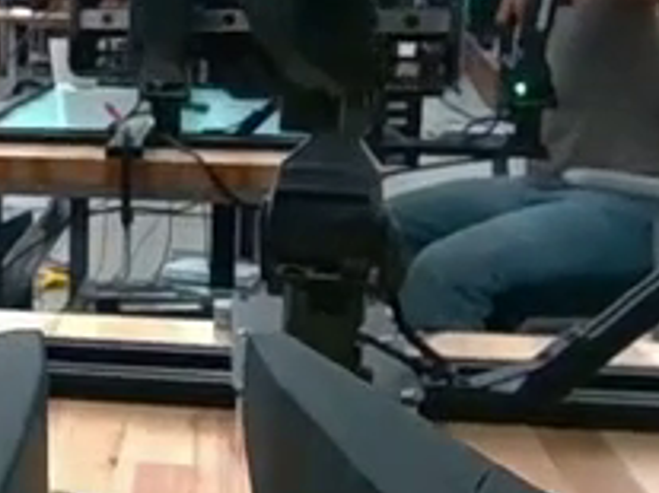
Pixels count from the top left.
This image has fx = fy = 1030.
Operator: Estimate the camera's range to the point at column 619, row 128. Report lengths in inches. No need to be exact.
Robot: 67 in.
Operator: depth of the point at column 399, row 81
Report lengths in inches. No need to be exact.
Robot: 20 in.
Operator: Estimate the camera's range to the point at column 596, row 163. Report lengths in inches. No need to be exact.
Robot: 68 in.
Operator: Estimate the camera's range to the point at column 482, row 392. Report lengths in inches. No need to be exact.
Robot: 29 in.
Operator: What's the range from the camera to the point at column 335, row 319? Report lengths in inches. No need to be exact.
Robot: 29 in.
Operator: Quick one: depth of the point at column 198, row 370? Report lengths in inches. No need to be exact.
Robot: 30 in.
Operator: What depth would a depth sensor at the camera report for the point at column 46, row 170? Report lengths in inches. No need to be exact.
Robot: 69 in.
